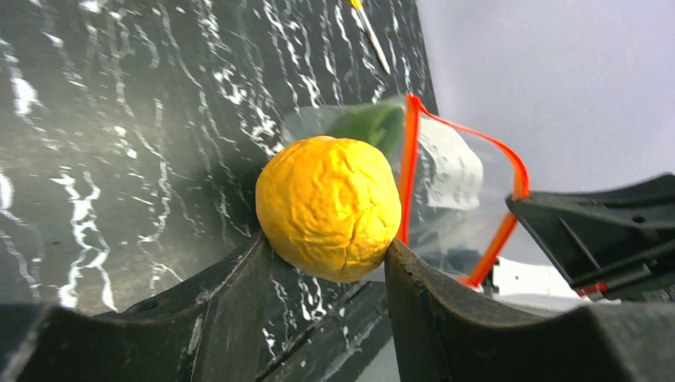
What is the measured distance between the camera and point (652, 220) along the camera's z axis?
23.4 cm

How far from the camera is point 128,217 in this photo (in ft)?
1.02

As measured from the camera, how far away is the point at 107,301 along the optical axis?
29.5cm

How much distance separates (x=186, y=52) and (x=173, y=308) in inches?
14.09

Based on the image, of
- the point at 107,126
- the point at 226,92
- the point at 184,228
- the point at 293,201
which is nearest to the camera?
the point at 293,201

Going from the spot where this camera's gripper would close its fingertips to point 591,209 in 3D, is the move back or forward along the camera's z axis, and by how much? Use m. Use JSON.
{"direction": "forward", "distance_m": 0.100}

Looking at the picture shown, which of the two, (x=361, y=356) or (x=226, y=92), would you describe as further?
(x=361, y=356)

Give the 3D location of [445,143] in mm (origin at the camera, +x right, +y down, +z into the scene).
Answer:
(91, -40, 275)

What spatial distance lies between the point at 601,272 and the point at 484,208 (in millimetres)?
94

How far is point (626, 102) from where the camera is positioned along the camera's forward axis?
2.002 feet

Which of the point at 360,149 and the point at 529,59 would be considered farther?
the point at 529,59

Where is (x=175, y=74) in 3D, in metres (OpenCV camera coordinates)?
(-0.159, -0.122, 0.348)

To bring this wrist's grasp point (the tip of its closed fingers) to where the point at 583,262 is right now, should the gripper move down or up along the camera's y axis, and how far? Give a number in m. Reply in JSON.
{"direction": "down", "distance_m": 0.034}

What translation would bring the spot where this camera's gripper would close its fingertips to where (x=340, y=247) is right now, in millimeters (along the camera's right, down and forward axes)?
(5, 0, -31)

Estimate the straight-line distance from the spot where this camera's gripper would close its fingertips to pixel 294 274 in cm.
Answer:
32.0

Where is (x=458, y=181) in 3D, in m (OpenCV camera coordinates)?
(0.105, -0.010, 0.282)

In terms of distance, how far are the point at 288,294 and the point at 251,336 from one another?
0.36 metres

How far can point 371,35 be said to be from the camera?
1.966 feet

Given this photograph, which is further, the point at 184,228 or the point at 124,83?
the point at 184,228

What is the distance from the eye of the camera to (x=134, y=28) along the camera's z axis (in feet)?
1.05

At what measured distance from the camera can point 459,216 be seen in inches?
11.57

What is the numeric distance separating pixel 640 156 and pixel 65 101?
0.86 m

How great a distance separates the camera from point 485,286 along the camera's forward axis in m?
0.56

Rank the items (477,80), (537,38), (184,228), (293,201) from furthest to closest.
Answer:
(477,80) → (537,38) → (184,228) → (293,201)

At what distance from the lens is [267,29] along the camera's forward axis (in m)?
0.44

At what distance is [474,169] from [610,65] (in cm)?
54.9

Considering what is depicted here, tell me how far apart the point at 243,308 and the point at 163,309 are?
24mm
